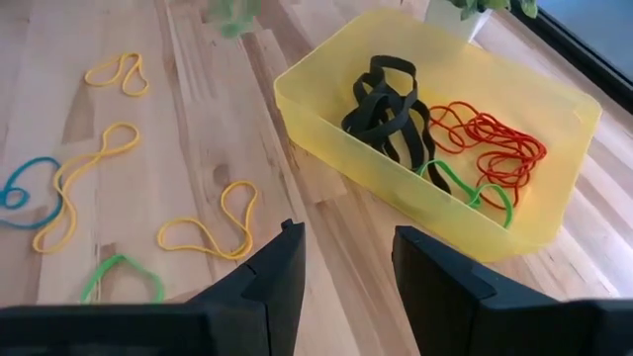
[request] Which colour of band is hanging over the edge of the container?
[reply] The green one
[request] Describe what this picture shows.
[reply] A black two-fingered gripper is above a wooden surface with loose yellow, blue and green bands on it, beside a translucent yellow container holding black, red and green bands.
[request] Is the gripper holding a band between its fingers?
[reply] No, nothing is between them
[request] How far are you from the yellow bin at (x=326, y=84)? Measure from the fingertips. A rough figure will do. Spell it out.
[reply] two hundred ninety-nine millimetres
